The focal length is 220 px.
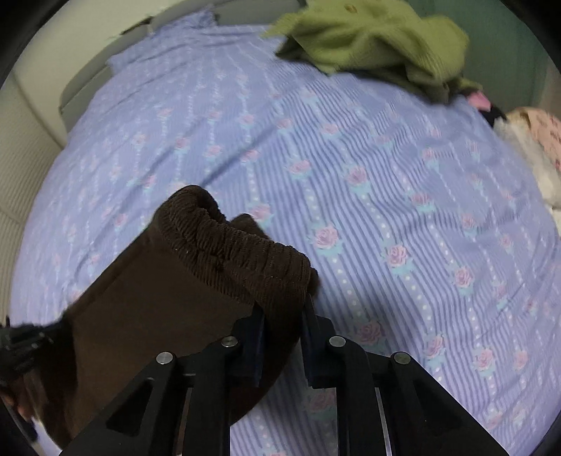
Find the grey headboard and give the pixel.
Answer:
[84, 91]

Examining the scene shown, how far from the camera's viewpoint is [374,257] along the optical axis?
0.165 meters

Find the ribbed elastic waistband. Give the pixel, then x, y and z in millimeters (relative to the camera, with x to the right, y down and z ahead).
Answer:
[238,246], at (-22, 2, 106)

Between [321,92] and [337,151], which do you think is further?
[321,92]

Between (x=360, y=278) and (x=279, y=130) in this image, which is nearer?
(x=360, y=278)

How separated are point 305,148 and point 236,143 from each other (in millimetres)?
89

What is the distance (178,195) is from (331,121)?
0.217m

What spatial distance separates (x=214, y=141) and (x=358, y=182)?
192 mm

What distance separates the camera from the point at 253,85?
318 mm

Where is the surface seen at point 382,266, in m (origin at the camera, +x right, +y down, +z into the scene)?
(0.080, 0.019, 0.161)

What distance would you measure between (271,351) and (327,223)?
119 millimetres

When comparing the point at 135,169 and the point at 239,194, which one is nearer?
the point at 239,194

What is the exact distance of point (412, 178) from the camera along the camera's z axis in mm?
187

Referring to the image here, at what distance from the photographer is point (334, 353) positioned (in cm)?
6.8

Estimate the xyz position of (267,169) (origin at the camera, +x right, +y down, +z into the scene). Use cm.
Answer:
(-1.7, -7.7, 22.0)

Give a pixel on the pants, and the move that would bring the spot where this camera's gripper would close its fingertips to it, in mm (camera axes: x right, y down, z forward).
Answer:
(147,301), offset (-107, 10, 10)

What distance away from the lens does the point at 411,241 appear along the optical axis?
16.4 cm

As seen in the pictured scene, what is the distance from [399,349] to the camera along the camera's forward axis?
0.132m

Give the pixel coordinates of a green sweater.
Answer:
[379,42]

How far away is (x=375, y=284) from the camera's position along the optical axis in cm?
15.6

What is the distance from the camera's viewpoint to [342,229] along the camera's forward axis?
179mm
